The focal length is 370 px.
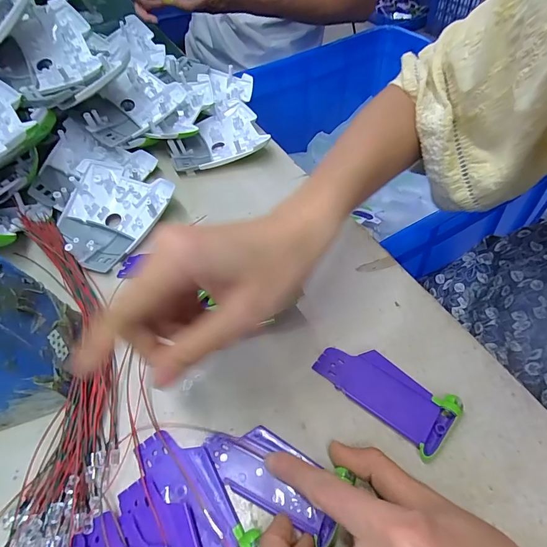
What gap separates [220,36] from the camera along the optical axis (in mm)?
756

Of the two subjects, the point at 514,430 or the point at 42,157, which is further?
the point at 42,157

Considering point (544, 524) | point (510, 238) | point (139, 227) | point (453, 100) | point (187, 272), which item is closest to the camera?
point (187, 272)

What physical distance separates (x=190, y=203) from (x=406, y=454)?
0.938 feet

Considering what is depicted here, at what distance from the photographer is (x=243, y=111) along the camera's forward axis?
1.443ft

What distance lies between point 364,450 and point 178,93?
1.293 ft

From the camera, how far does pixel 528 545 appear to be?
19.3 centimetres

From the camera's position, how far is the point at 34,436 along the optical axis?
0.237 m

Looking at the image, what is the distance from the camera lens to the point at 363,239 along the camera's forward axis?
328 millimetres

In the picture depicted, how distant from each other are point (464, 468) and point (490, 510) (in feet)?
0.074

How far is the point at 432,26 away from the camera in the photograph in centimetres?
196.6

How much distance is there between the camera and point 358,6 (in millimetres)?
684

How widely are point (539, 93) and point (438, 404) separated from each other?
0.191 meters

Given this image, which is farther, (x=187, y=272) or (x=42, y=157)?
(x=42, y=157)

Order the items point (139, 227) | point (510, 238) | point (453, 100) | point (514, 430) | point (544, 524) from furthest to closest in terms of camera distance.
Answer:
point (510, 238), point (139, 227), point (453, 100), point (514, 430), point (544, 524)

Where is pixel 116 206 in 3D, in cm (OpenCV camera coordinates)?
(-15.6, -6.6, 36.5)

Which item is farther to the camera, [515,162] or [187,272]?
[515,162]

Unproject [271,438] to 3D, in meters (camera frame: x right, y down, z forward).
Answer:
(-0.001, 0.104, 0.231)

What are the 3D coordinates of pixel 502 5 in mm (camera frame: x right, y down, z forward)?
(145, -169, 232)

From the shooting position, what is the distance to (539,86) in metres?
0.203

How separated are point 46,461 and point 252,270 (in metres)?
0.178

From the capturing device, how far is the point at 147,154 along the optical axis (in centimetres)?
40.9

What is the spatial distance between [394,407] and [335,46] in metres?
0.730
